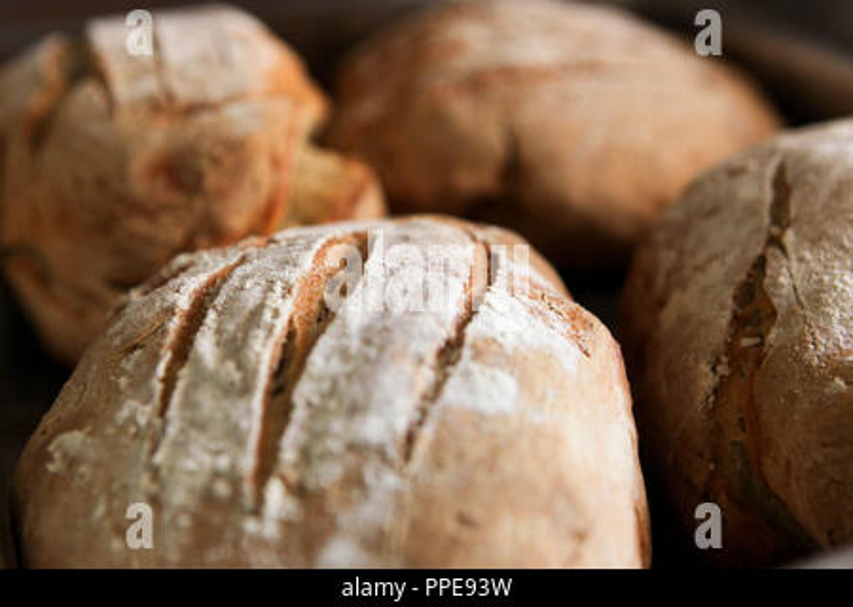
What is the true 3D distance from the spot at (745, 215) to the rustic bread roll at (344, 418) (centimeters)? Return JSON. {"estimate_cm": 12}
For the spot at (770, 294) and the rustic bread roll at (344, 418), how much farther from the camera is the first (centimeters)? Return JSON. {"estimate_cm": 5}
Distance of the spot at (770, 294) relative to the spot at (283, 274) (centimeters)? Return JSON. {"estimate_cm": 10}
